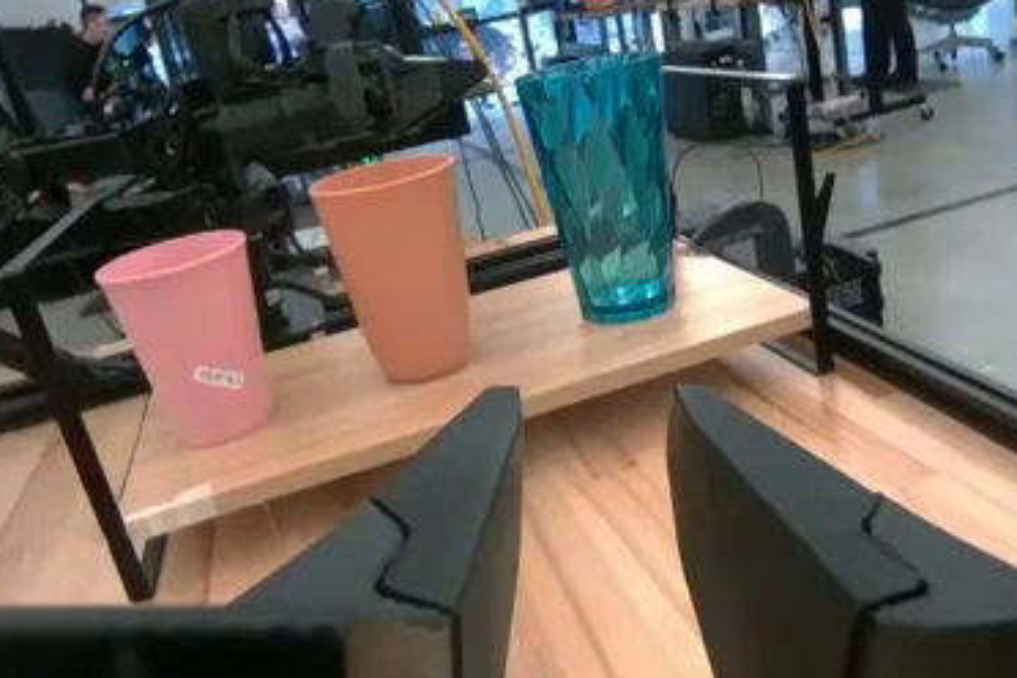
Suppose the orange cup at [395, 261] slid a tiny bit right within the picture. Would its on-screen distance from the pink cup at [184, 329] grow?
yes
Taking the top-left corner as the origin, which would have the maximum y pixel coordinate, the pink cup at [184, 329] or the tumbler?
the pink cup
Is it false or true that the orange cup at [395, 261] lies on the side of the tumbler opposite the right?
true
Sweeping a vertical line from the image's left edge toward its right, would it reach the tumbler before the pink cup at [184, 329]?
no
